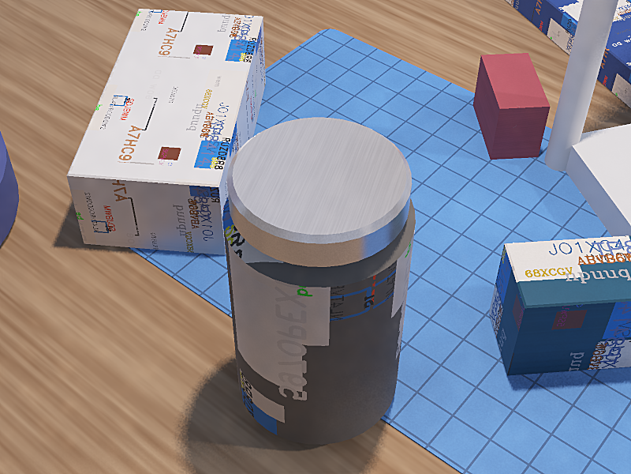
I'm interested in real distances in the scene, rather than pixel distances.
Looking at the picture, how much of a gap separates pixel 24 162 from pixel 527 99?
10.74 inches

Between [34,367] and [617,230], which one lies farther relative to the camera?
[617,230]

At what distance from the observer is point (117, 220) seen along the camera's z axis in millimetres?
441

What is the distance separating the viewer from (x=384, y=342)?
340mm

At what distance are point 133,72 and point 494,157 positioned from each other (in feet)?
0.652

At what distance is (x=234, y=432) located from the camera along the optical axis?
383mm

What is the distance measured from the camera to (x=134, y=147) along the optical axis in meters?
0.436

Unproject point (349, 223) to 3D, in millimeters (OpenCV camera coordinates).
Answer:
(11, -4, 294)

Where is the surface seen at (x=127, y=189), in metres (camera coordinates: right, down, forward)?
(-0.087, -0.022, 0.425)

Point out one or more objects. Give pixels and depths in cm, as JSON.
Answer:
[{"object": "block", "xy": [510, 106], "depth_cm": 47.8}]

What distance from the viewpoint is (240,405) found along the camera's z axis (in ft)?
1.288

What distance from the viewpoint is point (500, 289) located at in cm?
40.4

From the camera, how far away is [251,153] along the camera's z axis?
0.317m

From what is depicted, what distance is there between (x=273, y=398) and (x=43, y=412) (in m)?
0.105

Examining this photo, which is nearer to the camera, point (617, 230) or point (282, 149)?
point (282, 149)

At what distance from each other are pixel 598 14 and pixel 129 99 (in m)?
0.230

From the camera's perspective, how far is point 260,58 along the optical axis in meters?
0.518
